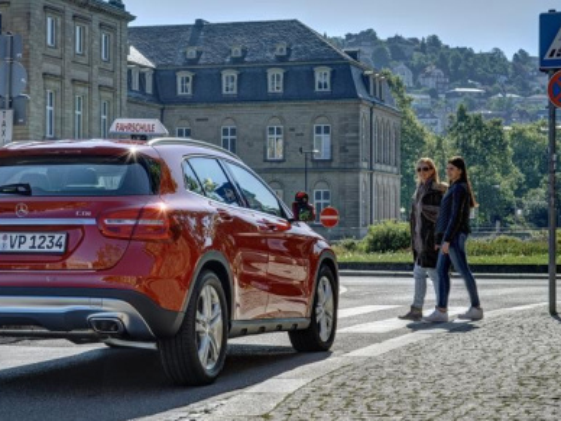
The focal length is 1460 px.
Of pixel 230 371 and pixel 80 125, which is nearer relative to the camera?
pixel 230 371

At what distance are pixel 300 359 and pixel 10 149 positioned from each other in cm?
326

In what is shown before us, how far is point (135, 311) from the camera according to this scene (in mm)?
9155

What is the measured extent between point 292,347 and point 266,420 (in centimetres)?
524

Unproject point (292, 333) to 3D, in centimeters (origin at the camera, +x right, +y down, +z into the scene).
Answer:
(10, 105, 1246)

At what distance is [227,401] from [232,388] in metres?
1.10

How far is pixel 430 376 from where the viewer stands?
977 centimetres

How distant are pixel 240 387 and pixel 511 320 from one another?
6075mm

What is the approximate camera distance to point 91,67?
6563 centimetres

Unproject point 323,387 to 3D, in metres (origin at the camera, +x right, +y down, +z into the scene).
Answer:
(0.27, 1.10, 9.17)

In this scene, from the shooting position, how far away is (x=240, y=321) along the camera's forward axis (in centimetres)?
1060

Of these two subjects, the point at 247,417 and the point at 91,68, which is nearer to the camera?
the point at 247,417

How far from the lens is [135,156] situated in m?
9.75

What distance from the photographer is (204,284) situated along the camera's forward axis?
979 cm

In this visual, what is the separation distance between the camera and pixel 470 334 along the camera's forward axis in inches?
526

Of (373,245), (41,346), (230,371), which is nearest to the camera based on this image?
(230,371)

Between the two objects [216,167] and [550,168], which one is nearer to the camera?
[216,167]

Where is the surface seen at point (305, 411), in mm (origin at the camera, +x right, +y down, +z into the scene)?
(139, 1109, 8079)

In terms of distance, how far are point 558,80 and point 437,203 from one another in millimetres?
1956

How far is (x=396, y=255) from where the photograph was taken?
42.5 m

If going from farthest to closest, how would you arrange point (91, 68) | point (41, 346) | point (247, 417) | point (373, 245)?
1. point (91, 68)
2. point (373, 245)
3. point (41, 346)
4. point (247, 417)

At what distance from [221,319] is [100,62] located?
5724cm

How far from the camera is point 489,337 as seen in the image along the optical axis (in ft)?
42.6
